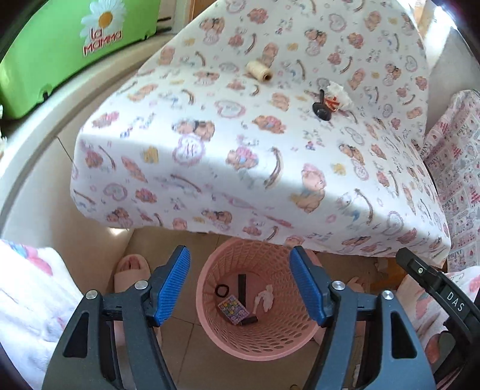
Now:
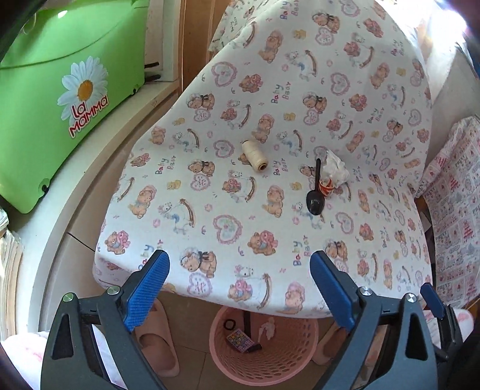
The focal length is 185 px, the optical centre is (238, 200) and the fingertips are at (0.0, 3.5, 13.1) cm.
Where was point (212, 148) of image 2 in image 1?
[217, 67]
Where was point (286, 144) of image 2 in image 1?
[289, 72]
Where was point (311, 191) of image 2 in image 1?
[317, 102]
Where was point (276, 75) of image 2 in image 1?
[280, 11]
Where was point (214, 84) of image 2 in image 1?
[225, 11]
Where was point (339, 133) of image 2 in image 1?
[340, 67]
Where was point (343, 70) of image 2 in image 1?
[339, 12]
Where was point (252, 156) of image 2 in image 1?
[257, 69]
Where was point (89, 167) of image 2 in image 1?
[94, 76]
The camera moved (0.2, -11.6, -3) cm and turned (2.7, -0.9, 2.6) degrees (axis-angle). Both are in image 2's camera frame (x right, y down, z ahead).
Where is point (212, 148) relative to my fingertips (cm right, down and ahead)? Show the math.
In image 1: (217, 67)
Lens distortion: too large to triangulate
Depth ≈ 27.4 cm
Right of the camera ≈ -4.1 cm
Down from the camera ≈ -8.0 cm
From the fingertips = (right, down, depth) − fingertips = (-4.1, -8.0, 27.4) − (0.0, 3.5, 13.1) = (-4.1, -11.5, 14.3) cm
Would closing now pinch that exact spot? no
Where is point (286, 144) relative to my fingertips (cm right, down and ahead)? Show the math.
In image 1: (289, 72)
Lens distortion: too large to triangulate
Depth ≈ 28.6 cm
Right of the camera ≈ 7.8 cm
Down from the camera ≈ -9.1 cm
From the fingertips = (right, down, depth) − fingertips = (7.8, -9.1, 28.6) − (0.0, 3.5, 13.1) = (7.8, -12.6, 15.5) cm
Would closing now pinch that exact spot? no
